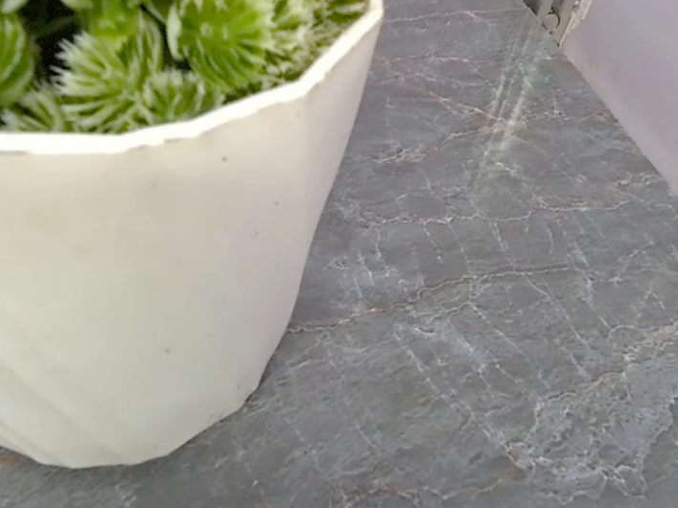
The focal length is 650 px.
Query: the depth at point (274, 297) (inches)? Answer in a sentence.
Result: Point (274, 297) sits 6.4 inches from the camera.
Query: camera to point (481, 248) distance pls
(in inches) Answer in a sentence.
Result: Point (481, 248) is at a depth of 10.7 inches.
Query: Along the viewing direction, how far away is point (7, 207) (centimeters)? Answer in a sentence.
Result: The camera sees point (7, 207) at a depth of 9.6 centimeters.
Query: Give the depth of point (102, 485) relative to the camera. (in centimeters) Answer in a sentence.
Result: The distance between the lens and point (102, 485) is 18.2 centimeters.
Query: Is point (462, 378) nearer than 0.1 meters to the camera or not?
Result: No.
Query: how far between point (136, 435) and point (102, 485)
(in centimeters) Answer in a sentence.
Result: The distance from point (136, 435) to point (102, 485) is 2.7 centimeters.
